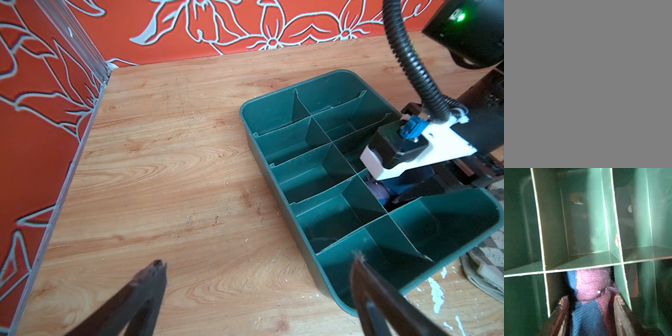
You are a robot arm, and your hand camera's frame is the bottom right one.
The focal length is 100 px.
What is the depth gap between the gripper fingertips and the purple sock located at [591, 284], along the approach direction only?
Still 0.8 cm.
